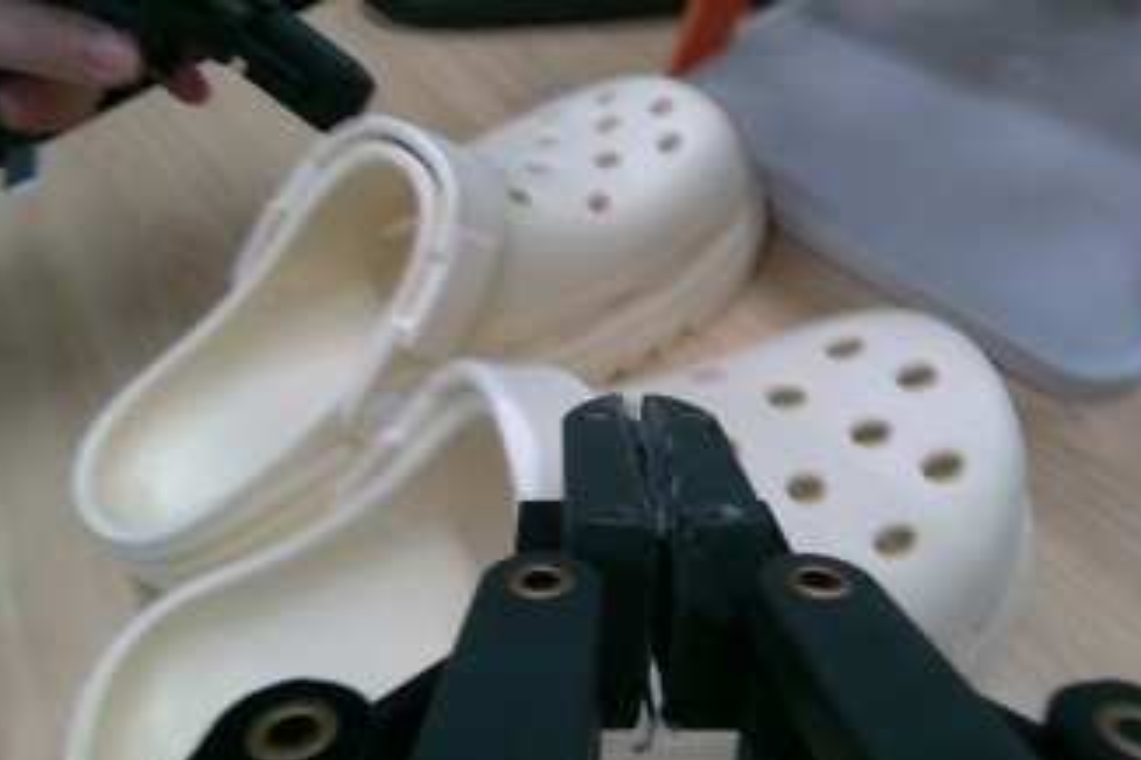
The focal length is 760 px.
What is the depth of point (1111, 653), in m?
0.20
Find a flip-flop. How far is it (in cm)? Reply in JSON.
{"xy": [551, 243], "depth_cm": 23.2}
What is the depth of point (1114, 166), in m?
0.28
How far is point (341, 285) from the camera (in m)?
0.28
